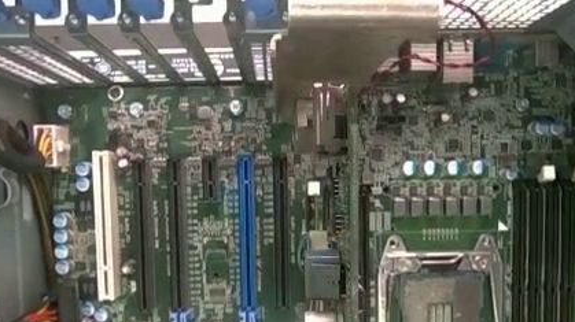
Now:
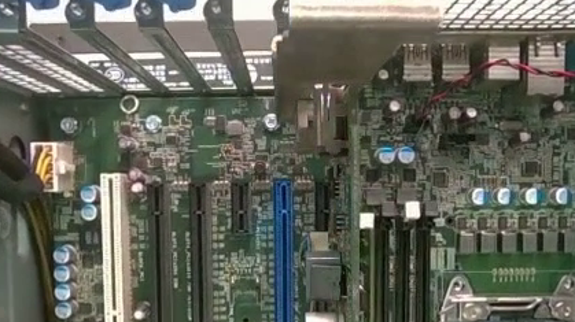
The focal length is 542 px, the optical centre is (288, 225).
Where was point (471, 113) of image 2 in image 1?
[400, 98]
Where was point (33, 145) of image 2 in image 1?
[36, 128]
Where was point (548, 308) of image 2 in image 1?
[468, 262]
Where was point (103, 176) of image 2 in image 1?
[94, 153]
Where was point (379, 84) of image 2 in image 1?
hidden
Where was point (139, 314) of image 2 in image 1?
[126, 269]
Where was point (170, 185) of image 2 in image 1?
[151, 161]
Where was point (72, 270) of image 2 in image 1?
[69, 234]
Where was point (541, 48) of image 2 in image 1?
[453, 44]
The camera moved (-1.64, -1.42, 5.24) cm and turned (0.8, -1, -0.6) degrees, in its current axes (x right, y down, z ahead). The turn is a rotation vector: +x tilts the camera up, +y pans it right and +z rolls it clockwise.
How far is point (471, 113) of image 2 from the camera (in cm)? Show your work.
Same point in image 1: (400, 98)
Lens distortion: small
Without the rotation = (400, 98) rotated by (-0.8, 1, 0.6) degrees = (411, 107)
Shift in x = 411 - 471 = -60 px
Pixels from centre = 411 - 288 = 123 px
Depth = (focal length * move right - pixels from centre * move ahead) / shift = (542 * (-1.64) - 123 * 5.24) / (-60) = (-888.88 - 644.52) / (-60) = -1533.4 / (-60) = 25.6 cm
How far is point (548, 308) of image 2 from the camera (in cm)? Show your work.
Same point in image 1: (468, 262)
Lens distortion: small
Without the rotation = (468, 262) rotated by (-0.8, 1, 0.6) degrees = (478, 272)
Shift in x = 478 - 548 = -70 px
Pixels from centre = 478 - 288 = 190 px
Depth = (focal length * move right - pixels from centre * move ahead) / shift = (542 * (-1.64) - 190 * 5.24) / (-70) = (-888.88 - 995.6) / (-70) = -1884.48 / (-70) = 26.9 cm
